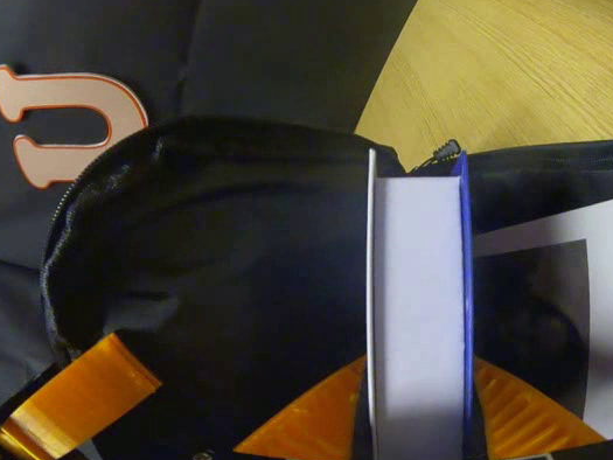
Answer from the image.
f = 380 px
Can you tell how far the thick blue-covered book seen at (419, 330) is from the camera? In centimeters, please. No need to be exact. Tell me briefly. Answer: Approximately 12 cm.
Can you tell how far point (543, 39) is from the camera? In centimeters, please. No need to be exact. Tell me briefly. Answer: Approximately 22 cm.
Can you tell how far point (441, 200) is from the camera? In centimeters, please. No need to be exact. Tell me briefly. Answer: Approximately 13 cm.
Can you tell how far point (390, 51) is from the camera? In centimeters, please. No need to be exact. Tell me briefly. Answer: Approximately 52 cm.
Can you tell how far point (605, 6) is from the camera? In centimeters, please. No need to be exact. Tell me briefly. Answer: Approximately 15 cm.
